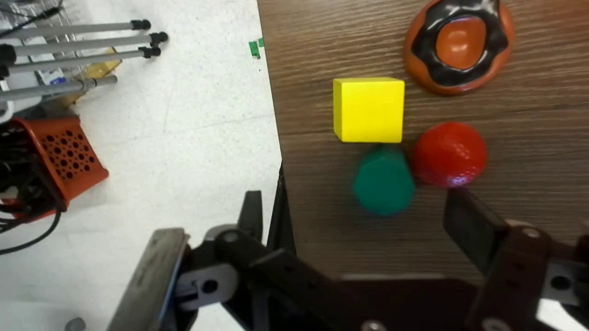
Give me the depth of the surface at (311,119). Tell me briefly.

The surface at (311,119) appears at a camera distance of 258 millimetres.

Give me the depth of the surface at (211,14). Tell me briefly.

The surface at (211,14) appears at a camera distance of 954 millimetres.

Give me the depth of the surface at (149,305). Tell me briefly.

The surface at (149,305) appears at a camera distance of 84 millimetres.

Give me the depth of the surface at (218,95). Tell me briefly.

The surface at (218,95) appears at a camera distance of 1024 millimetres.

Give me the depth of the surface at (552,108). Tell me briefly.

The surface at (552,108) appears at a camera distance of 216 millimetres.

